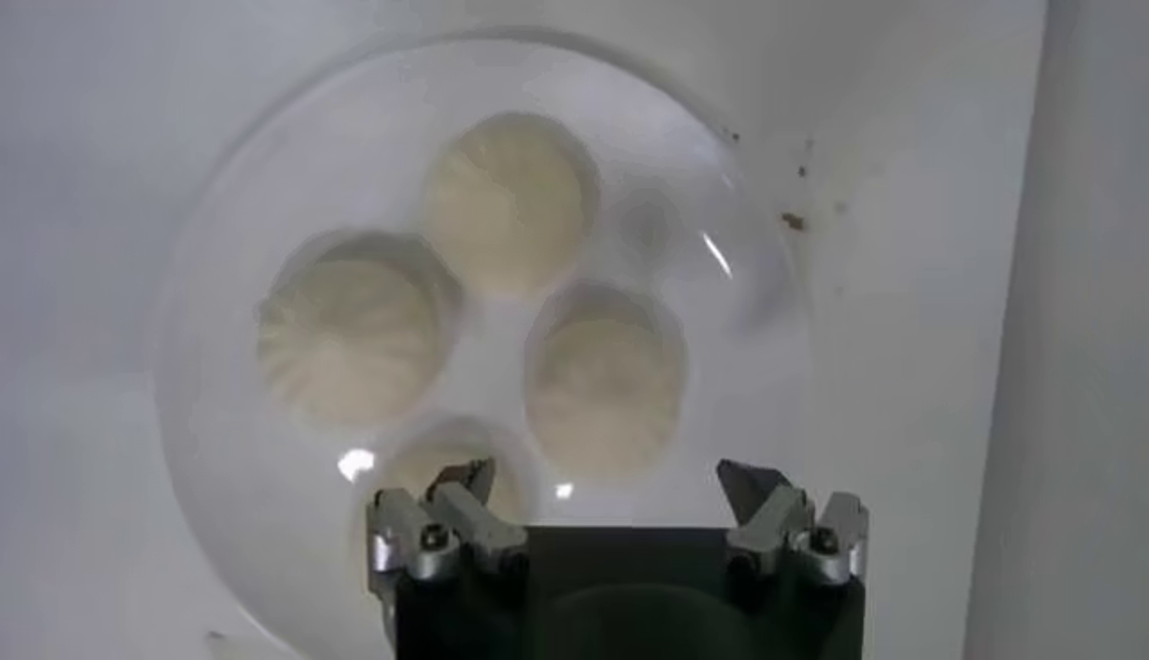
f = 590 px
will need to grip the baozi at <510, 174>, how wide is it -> 90 mm.
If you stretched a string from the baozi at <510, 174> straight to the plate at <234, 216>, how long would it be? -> 129 mm.
